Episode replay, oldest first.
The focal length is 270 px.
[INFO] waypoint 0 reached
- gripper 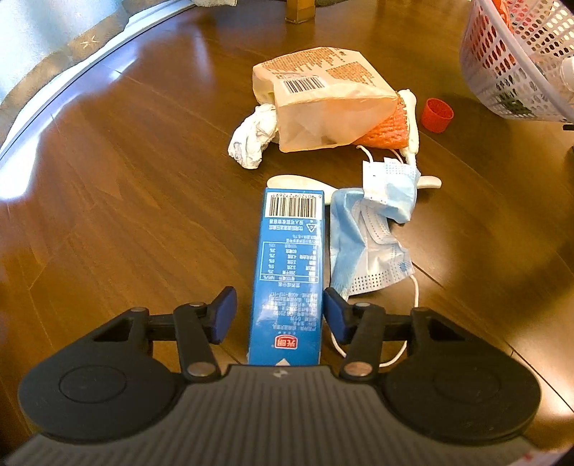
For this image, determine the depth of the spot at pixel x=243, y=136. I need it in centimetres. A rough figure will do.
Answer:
22 cm
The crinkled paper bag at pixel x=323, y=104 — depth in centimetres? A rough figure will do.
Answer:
17 cm
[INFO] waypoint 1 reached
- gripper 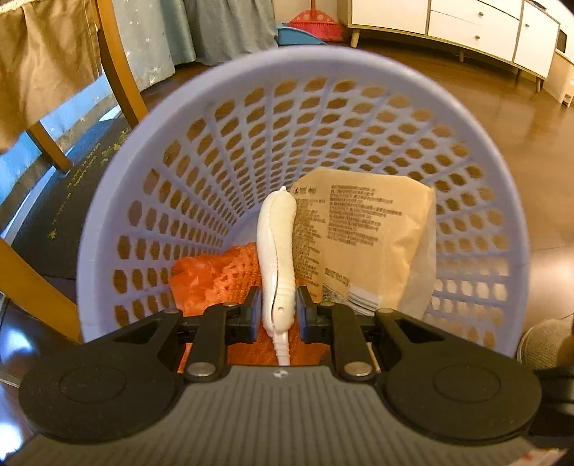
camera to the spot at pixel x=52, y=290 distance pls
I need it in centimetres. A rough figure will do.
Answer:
24 cm
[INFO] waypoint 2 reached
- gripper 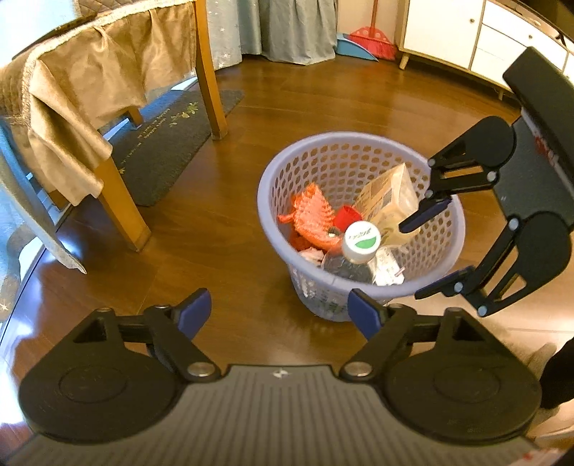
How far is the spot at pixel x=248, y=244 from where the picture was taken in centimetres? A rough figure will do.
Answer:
50 cm
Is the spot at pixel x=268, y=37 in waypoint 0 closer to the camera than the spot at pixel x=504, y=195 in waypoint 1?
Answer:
Nope
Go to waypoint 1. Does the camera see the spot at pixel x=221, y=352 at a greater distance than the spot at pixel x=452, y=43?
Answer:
Nope
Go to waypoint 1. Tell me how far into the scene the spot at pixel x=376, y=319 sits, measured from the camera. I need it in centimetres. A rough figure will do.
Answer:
9 cm
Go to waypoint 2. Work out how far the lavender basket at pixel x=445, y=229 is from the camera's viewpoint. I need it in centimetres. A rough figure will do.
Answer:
27 cm
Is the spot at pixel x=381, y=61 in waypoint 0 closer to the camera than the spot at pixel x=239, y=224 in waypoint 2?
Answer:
Yep
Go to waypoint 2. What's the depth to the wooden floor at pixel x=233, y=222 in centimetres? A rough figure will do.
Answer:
53 cm
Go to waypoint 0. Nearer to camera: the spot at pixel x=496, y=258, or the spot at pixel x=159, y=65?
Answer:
The spot at pixel x=496, y=258
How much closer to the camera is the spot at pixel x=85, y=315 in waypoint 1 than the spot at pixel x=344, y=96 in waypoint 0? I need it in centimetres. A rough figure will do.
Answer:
8 cm
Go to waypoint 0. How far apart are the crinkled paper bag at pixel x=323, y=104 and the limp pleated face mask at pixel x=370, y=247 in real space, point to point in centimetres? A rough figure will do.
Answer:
11 cm
